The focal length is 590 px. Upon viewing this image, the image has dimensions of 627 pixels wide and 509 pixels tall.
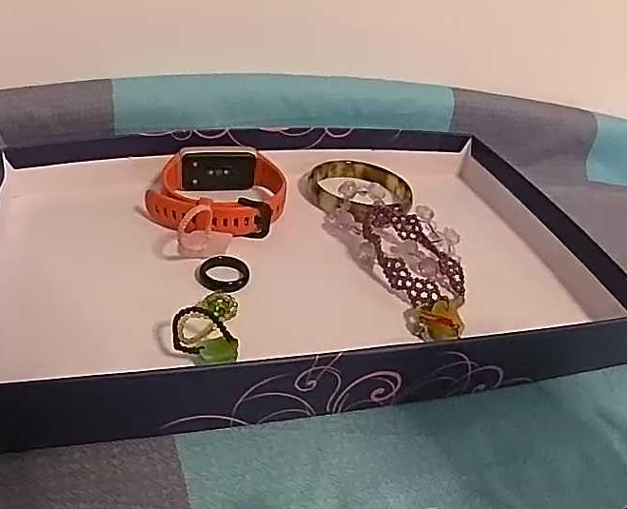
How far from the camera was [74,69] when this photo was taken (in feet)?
1.15

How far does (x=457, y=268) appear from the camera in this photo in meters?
0.28

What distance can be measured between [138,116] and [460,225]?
0.687ft

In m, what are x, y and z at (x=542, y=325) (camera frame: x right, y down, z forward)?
(0.113, 0.030, 0.269)

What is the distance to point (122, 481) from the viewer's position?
162 millimetres

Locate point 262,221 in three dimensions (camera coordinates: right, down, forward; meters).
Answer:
(-0.024, -0.016, 0.283)

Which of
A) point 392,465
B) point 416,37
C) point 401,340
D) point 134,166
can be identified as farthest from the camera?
point 416,37

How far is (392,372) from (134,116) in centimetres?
25.1

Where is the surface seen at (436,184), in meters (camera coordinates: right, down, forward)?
(0.081, -0.047, 0.377)

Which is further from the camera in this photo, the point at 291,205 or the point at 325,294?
the point at 291,205

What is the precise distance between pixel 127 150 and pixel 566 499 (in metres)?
0.27

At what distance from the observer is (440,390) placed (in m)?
0.21

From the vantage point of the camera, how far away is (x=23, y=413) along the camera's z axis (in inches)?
6.08

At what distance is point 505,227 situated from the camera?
346 mm

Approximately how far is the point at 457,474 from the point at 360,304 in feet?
0.30

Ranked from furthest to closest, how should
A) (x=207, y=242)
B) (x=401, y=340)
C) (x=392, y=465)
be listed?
(x=207, y=242) → (x=401, y=340) → (x=392, y=465)

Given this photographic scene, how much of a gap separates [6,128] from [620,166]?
1.770 feet

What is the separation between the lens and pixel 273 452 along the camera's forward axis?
7.20 inches

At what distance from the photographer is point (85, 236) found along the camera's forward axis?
0.27 metres

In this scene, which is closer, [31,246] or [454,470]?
[454,470]

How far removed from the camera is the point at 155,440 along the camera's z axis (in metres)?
0.18

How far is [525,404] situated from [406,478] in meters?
0.07
